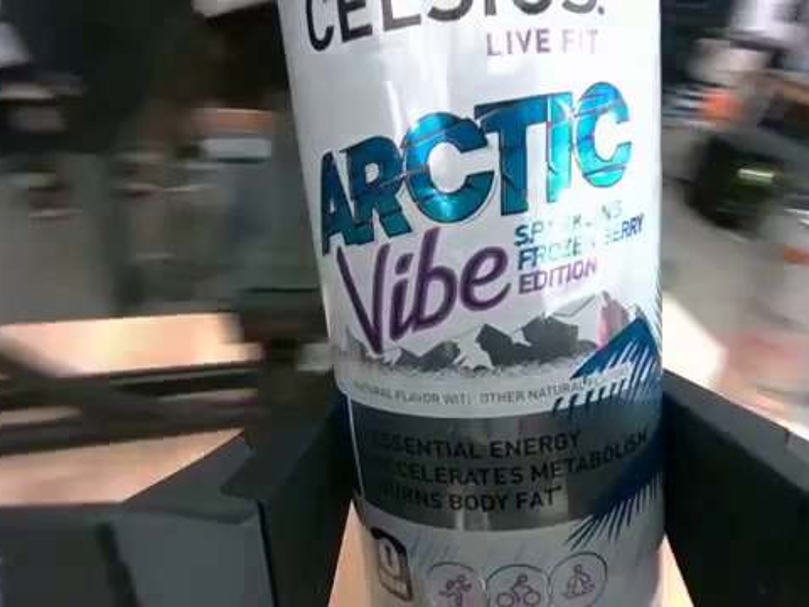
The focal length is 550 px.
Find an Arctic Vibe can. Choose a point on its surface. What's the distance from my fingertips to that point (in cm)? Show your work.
Where the fingertips would meet: pixel (510, 393), depth ~ 10.9 cm
Arctic Vibe can: pixel (477, 102), depth ~ 6.5 cm
Forward = object depth - fingertip depth = 6.5 - 10.9 = -4.4 cm
Right of the fingertips ~ -0.8 cm
Down from the fingertips ~ -4.2 cm
Total distance = sqrt(forward**2 + right**2 + down**2) = sqrt((-4.4)**2 + (-0.8)**2 + (-4.2)**2) = 6.1 cm
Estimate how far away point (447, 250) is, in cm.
6.9
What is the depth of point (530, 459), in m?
0.074
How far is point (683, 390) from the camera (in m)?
0.091
